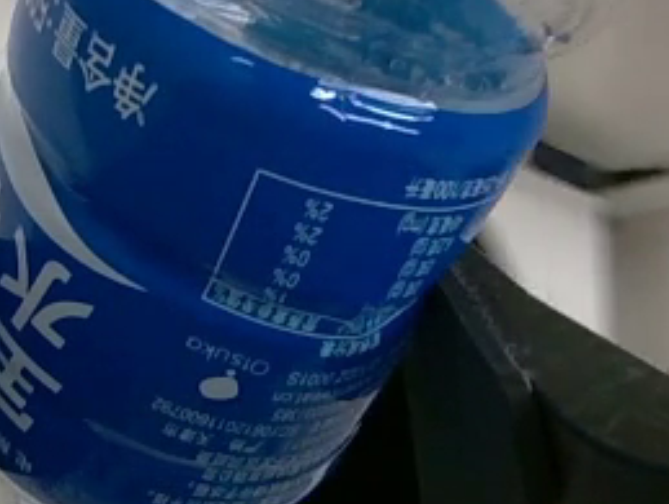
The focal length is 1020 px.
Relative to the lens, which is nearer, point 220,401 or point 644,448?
point 644,448

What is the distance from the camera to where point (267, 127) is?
0.095 metres

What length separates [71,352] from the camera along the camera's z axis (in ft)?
0.375

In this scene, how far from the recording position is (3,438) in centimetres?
12.7

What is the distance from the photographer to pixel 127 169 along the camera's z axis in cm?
10.0

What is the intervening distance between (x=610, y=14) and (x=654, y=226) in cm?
33.5

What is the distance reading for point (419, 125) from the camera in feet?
0.326

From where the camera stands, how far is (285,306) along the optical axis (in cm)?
10.8

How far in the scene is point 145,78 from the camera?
95 mm

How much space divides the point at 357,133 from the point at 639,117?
32.23 inches

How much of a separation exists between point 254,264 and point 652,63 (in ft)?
2.377

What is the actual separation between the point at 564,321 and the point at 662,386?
17 millimetres

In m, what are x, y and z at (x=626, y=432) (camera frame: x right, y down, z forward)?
(0.020, 0.012, 0.073)

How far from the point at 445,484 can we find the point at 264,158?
4.0 cm

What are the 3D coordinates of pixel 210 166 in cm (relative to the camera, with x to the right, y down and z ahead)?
(-1.2, -0.8, 9.7)

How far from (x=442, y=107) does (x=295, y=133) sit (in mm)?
16

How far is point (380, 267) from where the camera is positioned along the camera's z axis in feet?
0.357

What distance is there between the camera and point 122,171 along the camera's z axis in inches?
3.96

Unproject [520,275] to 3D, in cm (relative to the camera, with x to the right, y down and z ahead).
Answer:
(15.6, 1.7, 89.0)
